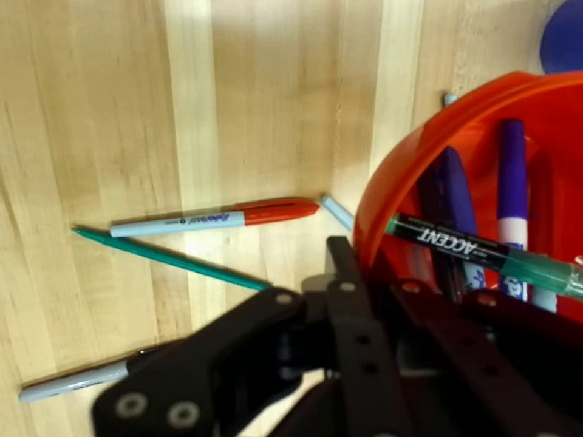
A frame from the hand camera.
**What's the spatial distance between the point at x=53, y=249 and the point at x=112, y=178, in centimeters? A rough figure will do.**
about 7 centimeters

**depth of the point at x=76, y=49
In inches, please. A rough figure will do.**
about 10 inches

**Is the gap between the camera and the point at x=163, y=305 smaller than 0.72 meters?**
yes

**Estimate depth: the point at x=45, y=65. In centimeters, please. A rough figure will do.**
about 26 centimeters

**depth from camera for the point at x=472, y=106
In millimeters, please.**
about 145 millimeters

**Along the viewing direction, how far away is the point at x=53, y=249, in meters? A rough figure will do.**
about 0.30 meters

